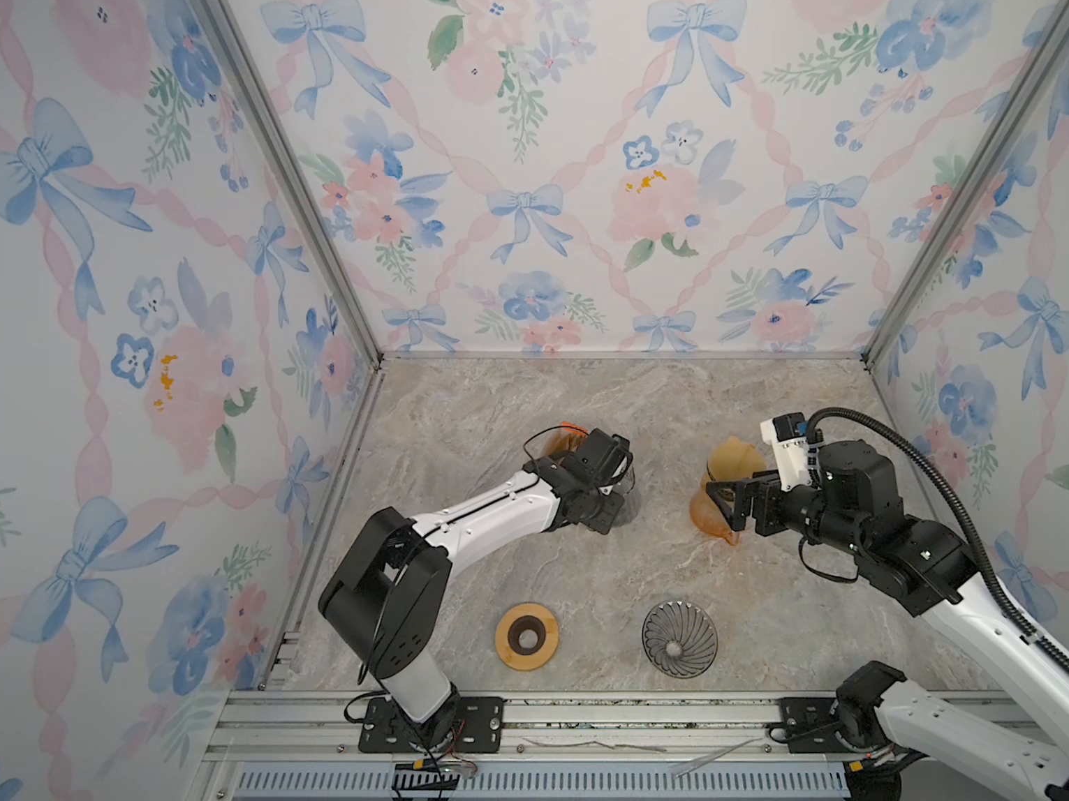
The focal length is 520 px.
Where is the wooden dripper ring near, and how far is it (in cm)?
(526, 635), 83.8 cm
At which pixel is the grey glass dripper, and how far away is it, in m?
(679, 637), 0.816 m
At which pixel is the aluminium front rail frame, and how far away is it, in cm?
(584, 746), 74.2 cm
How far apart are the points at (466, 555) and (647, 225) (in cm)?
76.8
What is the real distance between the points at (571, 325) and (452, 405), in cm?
33.0
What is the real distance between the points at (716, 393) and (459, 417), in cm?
57.1
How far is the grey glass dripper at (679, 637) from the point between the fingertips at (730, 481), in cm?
27.5
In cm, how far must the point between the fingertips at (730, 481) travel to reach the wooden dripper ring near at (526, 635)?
41.2
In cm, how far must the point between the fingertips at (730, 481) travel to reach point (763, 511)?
11.1
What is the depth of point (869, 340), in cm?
125.7
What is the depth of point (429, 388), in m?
1.183
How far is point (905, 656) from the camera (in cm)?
82.2
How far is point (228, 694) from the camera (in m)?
0.782
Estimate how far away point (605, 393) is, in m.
1.176
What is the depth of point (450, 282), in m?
1.132
